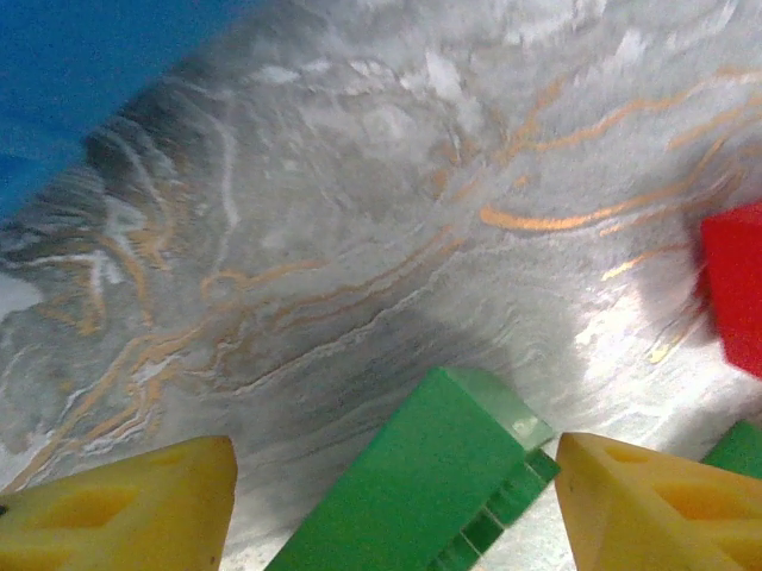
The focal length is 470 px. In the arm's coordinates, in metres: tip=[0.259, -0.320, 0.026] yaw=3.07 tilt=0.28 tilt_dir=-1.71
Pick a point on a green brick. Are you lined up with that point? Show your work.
Green brick: pixel (417, 482)
Going straight down, the gripper lands at: (393, 461)
Gap right in the image: about 0.004 m
Gap up in the image: about 0.003 m
Image right, in the arm's axes = (cos(yaw), sin(yaw)) = (cos(3.07), sin(3.07)) = (-0.997, 0.072)
Image up, in the arm's axes = (-sin(yaw), cos(yaw)) = (-0.072, -0.997)
Move = gap right * image right + gap up * image up = 0.004 * (-0.997, 0.072) + 0.003 * (-0.072, -0.997) = (-0.004, -0.003) m
Goal = tip + move = (0.259, -0.320) + (-0.004, -0.003) = (0.255, -0.323) m
Length of the move = sqrt((-0.004)^2 + (-0.003)^2) = 0.005 m
Lined up (within 0.02 m)? 0.005 < 0.02, so yes
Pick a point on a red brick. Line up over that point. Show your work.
Red brick: pixel (737, 286)
Going straight down, the gripper lands at: (393, 461)
Gap right in the image: about 0.065 m
Gap up in the image: about 0.036 m
Image right, in the arm's axes = (cos(yaw), sin(yaw)) = (cos(3.07), sin(3.07)) = (-0.997, 0.072)
Image up, in the arm's axes = (-sin(yaw), cos(yaw)) = (-0.072, -0.997)
Move = gap right * image right + gap up * image up = 0.065 * (-0.997, 0.072) + 0.036 * (-0.072, -0.997) = (-0.067, -0.031) m
Goal = tip + move = (0.259, -0.320) + (-0.067, -0.031) = (0.192, -0.351) m
Length of the move = sqrt((-0.067)^2 + (-0.031)^2) = 0.074 m
Lined up already (within 0.02 m)? 0.074 >= 0.02, so no
